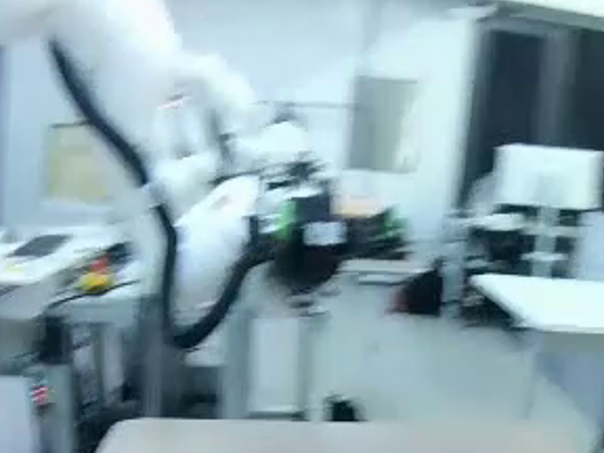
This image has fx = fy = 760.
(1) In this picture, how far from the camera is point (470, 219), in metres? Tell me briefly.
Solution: From the viewpoint of this photo, point (470, 219) is 4.743 metres away.
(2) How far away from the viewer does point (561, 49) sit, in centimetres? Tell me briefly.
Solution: The distance from the camera to point (561, 49) is 508.9 centimetres.
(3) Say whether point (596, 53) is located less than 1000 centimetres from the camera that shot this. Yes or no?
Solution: Yes.
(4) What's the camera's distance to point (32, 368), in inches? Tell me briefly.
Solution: In this image, the depth of point (32, 368) is roughly 84.0 inches.
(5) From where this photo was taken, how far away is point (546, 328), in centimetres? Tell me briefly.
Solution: The camera sees point (546, 328) at a depth of 156.9 centimetres.
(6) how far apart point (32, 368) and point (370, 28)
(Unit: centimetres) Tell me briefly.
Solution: The distance separating point (32, 368) and point (370, 28) is roughly 374.3 centimetres.
